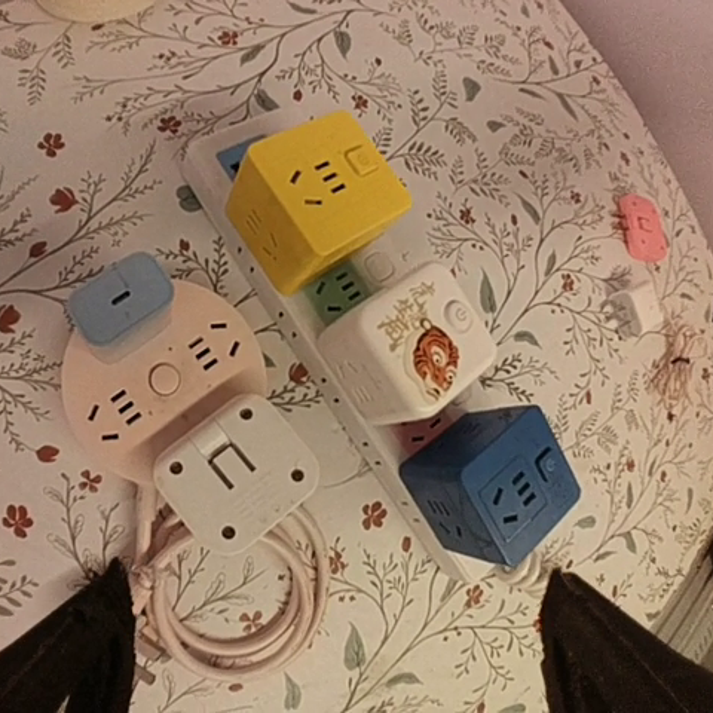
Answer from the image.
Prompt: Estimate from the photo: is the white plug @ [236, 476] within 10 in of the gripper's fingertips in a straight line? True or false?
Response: true

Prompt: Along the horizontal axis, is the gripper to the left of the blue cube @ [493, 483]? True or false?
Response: true

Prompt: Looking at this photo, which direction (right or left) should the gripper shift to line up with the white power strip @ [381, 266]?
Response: right

